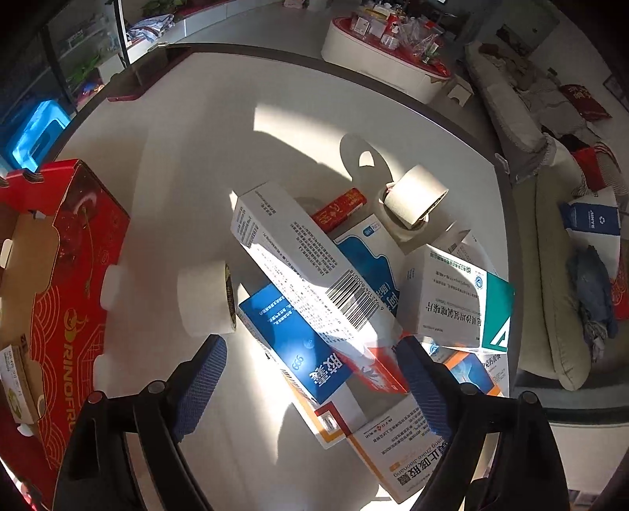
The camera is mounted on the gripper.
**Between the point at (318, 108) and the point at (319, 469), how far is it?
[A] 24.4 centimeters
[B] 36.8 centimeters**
B

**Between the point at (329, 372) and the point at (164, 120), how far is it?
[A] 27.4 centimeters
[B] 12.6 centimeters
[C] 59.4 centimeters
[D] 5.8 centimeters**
A

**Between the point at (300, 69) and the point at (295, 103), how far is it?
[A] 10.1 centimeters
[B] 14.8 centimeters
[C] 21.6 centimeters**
A

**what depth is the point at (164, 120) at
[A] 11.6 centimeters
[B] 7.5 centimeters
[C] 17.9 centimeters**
C

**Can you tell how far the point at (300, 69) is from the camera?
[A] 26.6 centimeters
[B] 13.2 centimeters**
A

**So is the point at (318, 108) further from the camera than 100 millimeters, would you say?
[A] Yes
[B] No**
A

